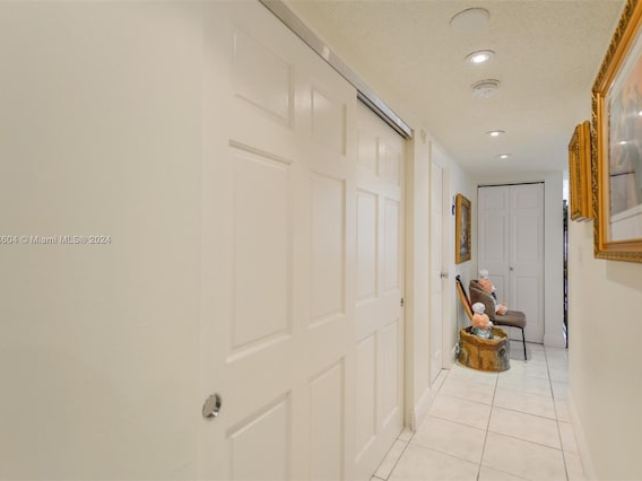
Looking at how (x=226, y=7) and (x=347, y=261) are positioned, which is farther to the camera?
(x=347, y=261)

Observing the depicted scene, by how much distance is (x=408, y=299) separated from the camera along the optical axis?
95.3 inches

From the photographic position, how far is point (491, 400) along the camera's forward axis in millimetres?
2870

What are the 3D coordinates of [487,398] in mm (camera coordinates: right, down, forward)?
(1437, 1356, 2915)

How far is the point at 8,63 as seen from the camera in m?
0.57

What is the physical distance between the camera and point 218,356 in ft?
3.11

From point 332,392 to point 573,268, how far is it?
6.95 ft

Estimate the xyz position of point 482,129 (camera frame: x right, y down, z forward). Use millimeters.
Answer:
(1321, -913, 2774)

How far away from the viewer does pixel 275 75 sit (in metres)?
1.16

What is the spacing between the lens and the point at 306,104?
132 centimetres

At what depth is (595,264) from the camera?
5.79 feet

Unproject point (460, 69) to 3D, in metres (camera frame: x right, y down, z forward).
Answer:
(0.74, -0.91, 1.80)

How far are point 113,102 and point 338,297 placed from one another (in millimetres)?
1125

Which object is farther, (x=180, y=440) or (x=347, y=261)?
(x=347, y=261)

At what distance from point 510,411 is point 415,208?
5.90 ft

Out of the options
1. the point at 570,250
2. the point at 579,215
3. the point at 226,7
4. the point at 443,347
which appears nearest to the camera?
the point at 226,7

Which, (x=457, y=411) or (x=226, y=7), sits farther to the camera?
(x=457, y=411)

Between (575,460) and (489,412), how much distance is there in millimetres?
634

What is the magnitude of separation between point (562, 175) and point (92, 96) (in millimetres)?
5111

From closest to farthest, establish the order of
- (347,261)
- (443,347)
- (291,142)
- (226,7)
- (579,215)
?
1. (226,7)
2. (291,142)
3. (347,261)
4. (579,215)
5. (443,347)

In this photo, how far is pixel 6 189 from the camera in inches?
22.5

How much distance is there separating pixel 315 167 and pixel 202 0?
25.6 inches

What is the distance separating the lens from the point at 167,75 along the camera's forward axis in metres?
0.80
